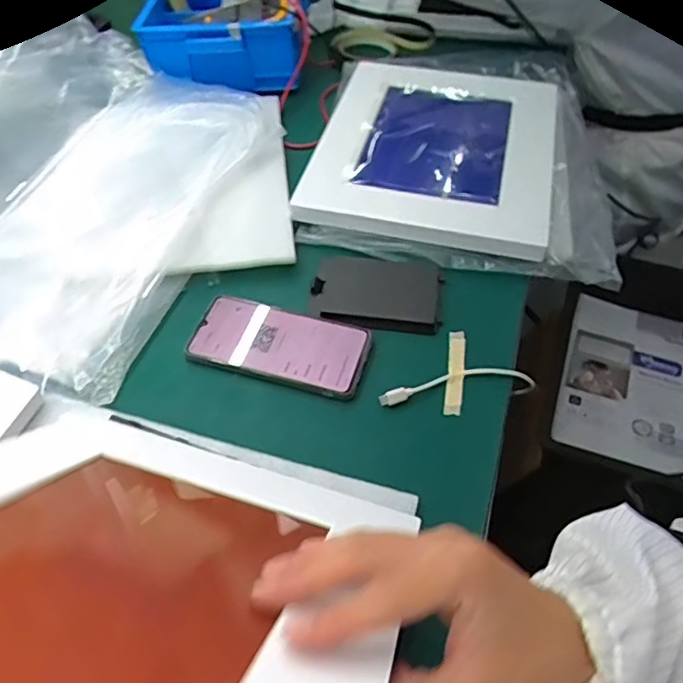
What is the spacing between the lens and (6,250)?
1.804 feet

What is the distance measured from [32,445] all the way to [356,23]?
74.4 cm

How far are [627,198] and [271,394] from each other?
0.867m

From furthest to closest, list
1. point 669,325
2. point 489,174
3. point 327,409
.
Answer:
point 669,325, point 489,174, point 327,409

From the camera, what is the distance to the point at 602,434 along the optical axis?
90.5cm

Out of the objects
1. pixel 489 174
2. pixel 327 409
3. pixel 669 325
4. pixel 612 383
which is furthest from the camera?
pixel 669 325

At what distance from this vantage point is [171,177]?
585 millimetres

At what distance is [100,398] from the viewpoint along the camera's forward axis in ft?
1.520

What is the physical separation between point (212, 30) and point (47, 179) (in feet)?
0.890

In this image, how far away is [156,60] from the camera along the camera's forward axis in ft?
2.383

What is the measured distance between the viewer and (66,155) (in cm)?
62.0

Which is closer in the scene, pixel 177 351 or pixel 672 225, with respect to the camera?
pixel 177 351

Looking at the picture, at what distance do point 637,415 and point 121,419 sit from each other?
2.679 ft

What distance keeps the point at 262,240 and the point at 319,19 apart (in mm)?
482

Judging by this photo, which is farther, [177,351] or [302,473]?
[177,351]

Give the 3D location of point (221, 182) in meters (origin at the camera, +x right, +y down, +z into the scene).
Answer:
(-0.121, -0.161, 0.587)

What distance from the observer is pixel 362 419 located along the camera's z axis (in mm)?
468

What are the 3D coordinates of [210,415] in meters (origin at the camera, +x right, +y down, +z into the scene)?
(-0.105, 0.059, 0.467)

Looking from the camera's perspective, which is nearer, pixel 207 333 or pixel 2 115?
pixel 207 333

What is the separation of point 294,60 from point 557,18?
0.417 metres

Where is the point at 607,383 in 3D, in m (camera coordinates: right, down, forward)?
(0.449, 0.070, 0.979)

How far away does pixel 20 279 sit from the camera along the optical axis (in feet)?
1.757

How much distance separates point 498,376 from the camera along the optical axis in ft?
1.582
